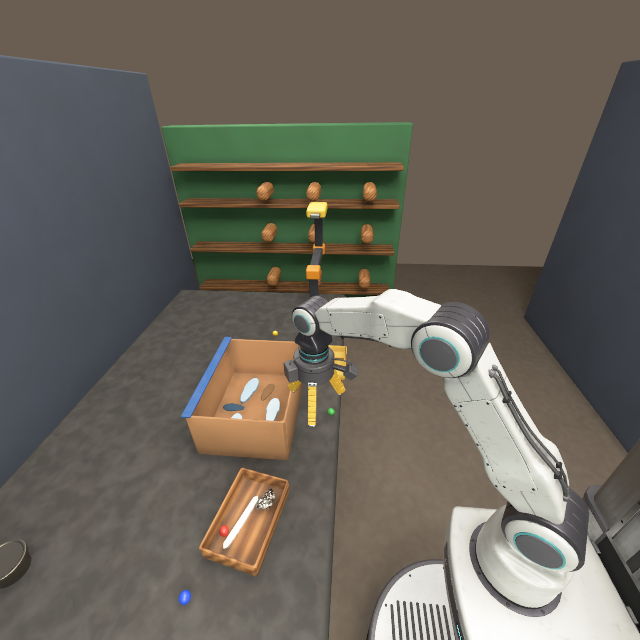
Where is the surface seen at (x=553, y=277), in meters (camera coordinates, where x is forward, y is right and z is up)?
(2.601, 1.832, 0.334)

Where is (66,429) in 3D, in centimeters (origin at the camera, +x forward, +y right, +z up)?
(114.9, -87.9, -37.9)

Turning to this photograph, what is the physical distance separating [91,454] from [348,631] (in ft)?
3.764

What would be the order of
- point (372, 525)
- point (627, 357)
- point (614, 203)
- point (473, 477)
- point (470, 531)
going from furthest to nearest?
1. point (614, 203)
2. point (627, 357)
3. point (473, 477)
4. point (372, 525)
5. point (470, 531)

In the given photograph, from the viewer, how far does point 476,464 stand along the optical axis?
1.826 meters

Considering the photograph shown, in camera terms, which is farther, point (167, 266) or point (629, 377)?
point (167, 266)

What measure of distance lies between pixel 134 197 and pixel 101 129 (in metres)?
0.386

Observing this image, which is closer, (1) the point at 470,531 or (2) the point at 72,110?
(1) the point at 470,531

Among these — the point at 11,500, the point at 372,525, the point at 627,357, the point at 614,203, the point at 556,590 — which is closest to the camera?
the point at 556,590

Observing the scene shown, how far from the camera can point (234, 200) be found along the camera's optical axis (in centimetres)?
250.9

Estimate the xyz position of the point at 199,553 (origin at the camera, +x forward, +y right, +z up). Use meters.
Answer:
(0.826, -0.300, -0.582)

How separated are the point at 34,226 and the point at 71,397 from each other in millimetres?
813

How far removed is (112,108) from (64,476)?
1.889 metres

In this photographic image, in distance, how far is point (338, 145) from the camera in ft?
7.540

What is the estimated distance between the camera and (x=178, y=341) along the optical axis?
156.2cm

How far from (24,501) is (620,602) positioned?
1.406 metres

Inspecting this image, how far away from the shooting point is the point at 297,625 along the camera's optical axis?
710 millimetres

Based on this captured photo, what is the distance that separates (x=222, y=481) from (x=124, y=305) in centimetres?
146.7

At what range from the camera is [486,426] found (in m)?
0.479

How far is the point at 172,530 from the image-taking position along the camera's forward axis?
0.872 meters

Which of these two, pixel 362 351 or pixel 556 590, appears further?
pixel 362 351

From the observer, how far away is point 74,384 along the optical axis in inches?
65.06

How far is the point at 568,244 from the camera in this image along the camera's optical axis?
243.6 cm
